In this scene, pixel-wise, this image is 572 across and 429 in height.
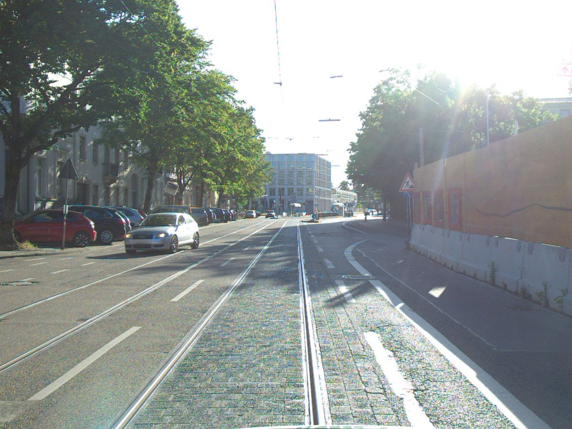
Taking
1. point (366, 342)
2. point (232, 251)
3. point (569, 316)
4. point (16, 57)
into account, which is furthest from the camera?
point (232, 251)

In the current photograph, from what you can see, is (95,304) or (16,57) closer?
(95,304)

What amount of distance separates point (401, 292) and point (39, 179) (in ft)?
97.9

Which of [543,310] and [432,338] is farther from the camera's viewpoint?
[543,310]

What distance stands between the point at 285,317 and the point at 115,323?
89.1 inches

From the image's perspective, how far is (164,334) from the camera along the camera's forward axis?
7.02m

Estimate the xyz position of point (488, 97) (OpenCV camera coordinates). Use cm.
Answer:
(1120, -619, 3141)

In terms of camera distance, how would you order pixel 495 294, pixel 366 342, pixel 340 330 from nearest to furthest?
pixel 366 342 < pixel 340 330 < pixel 495 294

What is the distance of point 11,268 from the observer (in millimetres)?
15147

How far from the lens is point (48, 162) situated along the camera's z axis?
116ft

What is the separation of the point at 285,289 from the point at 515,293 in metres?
4.39

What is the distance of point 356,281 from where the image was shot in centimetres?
1201

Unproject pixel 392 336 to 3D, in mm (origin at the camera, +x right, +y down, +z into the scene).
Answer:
(1272, 1385, 6835)

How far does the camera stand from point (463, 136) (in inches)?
1359

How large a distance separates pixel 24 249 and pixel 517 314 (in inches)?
679

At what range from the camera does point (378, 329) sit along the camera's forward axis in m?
7.37

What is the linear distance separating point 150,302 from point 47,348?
3013 mm

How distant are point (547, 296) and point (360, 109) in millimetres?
45249

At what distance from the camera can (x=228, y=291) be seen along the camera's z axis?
35.2 ft

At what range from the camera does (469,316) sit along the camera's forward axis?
8231 mm

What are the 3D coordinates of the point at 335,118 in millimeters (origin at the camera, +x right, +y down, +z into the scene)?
(3728, -6959, 43595)

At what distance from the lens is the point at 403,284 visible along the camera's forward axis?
37.7ft

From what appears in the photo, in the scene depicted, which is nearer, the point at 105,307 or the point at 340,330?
the point at 340,330
